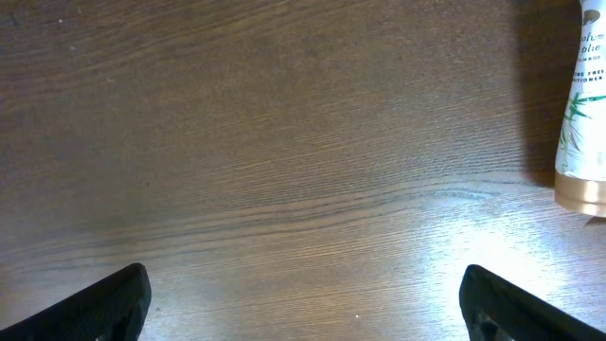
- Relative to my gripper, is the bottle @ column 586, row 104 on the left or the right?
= right
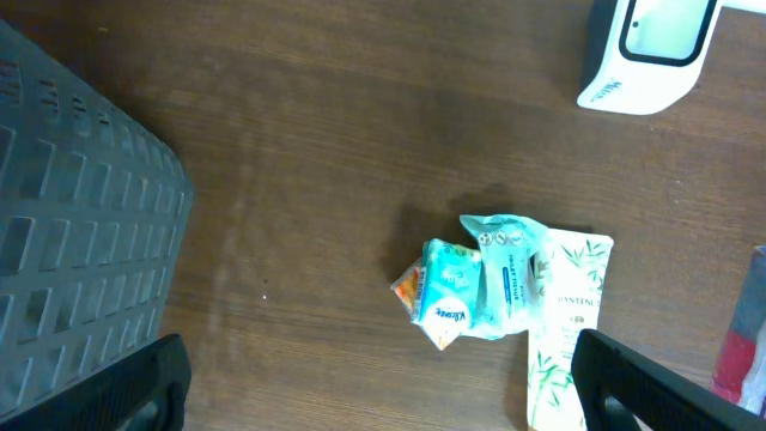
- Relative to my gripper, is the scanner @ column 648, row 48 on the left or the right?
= right
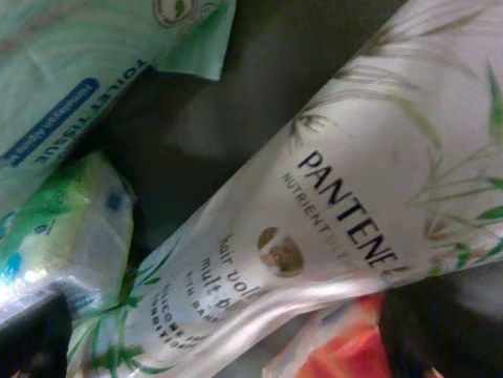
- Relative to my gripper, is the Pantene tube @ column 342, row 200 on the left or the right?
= right
